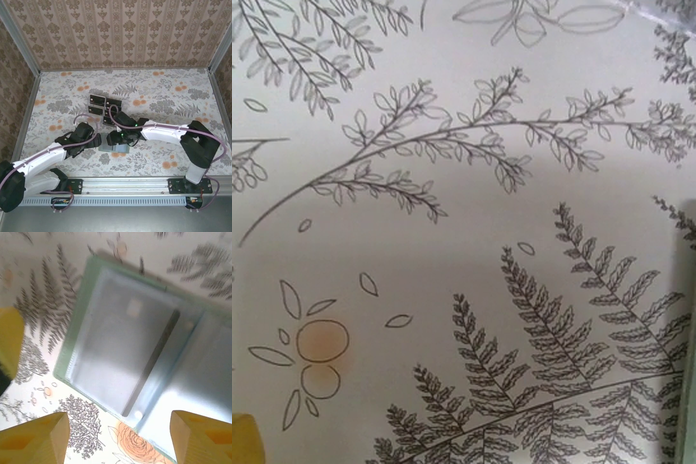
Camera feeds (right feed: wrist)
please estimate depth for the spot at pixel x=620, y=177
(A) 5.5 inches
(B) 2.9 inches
A
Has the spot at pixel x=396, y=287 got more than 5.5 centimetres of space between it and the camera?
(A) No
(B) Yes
B
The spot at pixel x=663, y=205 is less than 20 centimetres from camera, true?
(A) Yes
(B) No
A
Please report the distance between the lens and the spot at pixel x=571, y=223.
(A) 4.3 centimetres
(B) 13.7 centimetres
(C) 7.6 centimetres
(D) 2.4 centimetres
B
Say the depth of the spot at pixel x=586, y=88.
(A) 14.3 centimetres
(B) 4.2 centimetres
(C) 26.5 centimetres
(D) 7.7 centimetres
A
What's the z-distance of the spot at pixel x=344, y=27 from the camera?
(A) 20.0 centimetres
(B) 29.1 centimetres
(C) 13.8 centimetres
C
